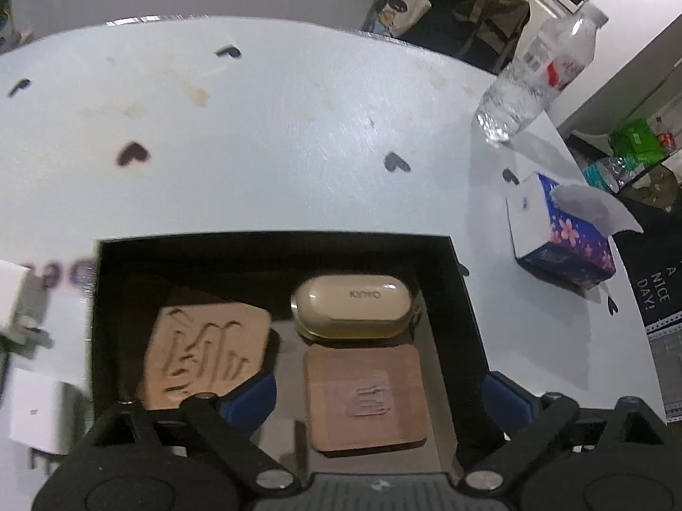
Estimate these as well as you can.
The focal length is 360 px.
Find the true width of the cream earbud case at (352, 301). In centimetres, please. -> approximately 3.9 cm
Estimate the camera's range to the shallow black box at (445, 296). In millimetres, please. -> approximately 210 mm
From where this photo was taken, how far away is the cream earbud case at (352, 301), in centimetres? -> approximately 19.7 cm
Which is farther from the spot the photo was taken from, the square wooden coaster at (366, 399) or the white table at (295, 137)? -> the white table
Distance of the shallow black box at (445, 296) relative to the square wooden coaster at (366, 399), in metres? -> approximately 0.077 m
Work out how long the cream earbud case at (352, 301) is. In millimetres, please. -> approximately 71 mm
